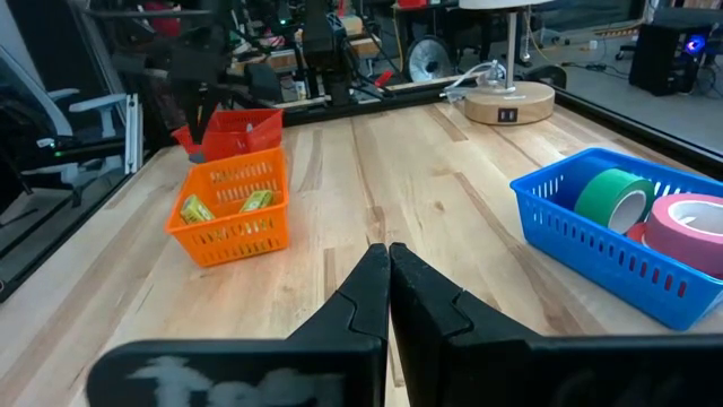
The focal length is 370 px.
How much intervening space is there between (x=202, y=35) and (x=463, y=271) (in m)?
0.389

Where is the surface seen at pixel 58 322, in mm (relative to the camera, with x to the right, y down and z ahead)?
(-270, 107, 324)

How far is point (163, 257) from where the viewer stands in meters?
0.390

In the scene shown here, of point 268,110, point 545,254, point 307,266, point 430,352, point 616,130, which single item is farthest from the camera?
point 268,110

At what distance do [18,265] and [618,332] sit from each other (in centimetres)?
58.0

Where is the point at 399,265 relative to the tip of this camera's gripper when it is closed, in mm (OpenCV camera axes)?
(-1, -3, -20)

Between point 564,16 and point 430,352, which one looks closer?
point 430,352

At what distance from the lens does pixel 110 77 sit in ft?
2.101

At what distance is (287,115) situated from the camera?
720 millimetres

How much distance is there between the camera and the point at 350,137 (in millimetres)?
623

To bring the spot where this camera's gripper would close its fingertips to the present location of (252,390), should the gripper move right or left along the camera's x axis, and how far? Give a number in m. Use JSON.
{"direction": "left", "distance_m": 0.021}

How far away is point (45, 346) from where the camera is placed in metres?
0.302

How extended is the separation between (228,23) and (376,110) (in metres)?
0.341

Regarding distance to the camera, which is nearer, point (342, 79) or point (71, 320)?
point (71, 320)

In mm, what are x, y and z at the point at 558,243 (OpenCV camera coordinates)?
(159, 32, 291)

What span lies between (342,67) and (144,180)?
0.395 meters

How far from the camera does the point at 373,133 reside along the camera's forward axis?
62.3cm

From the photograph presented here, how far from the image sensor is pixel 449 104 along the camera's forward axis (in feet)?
2.286

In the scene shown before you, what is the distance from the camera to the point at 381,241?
36.1cm

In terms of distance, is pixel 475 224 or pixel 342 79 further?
pixel 342 79

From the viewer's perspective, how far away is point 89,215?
50.3 centimetres

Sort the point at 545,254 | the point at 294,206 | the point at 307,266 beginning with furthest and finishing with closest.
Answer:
the point at 294,206
the point at 307,266
the point at 545,254

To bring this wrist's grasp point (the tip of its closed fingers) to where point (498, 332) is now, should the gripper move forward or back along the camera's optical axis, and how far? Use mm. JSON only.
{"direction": "back", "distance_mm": 50}

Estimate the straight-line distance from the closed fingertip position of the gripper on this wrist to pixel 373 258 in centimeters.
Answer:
1.6

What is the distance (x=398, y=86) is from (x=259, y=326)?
0.621 meters

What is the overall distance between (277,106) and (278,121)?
0.179 m

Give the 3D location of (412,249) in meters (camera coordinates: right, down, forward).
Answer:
(0.050, 0.043, 0.344)
